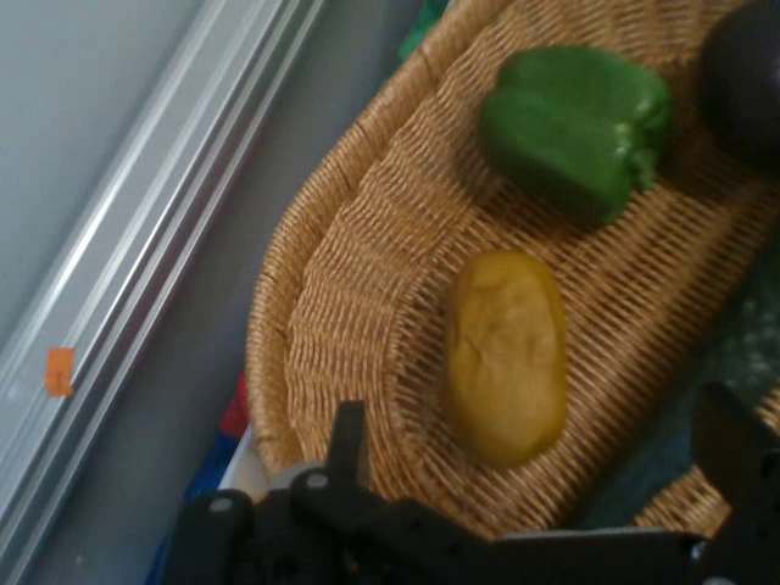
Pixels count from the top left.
How much is the width of the yellow potato at pixel (505,356)? [m] Return JSON.
Answer:
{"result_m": 0.052}
the green pepper at pixel (574,128), width
[m] Return JSON.
Answer:
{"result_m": 0.084}
What is the longest measurement of the yellow potato at pixel (505,356)? [m] Return JSON.
Answer:
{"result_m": 0.096}
How far is the green pepper at pixel (574,128) away from the yellow potato at pixel (505,356)? [m] Return JSON.
Answer:
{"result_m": 0.105}
What depth would a depth sensor at the camera report for the green pepper at pixel (574,128)? [m] Return JSON.
Answer:
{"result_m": 0.327}
What's the camera depth reading for the yellow potato at pixel (505,356)? [m] Return JSON.
Answer:
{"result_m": 0.316}
